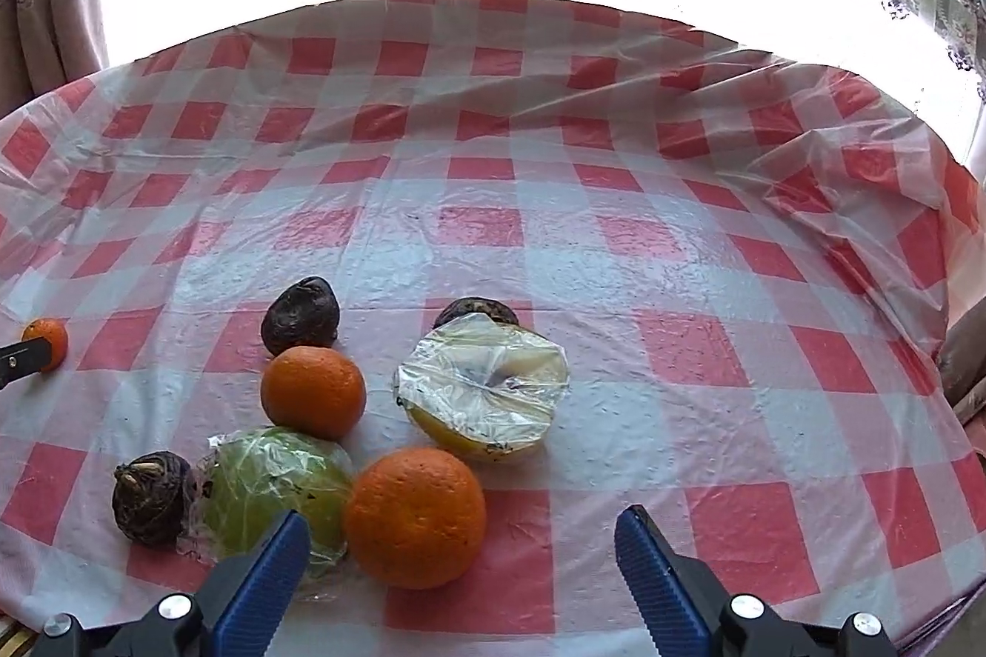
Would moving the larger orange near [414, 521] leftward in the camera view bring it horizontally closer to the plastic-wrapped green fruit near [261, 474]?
Yes
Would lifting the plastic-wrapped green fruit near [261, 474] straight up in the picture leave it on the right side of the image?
No
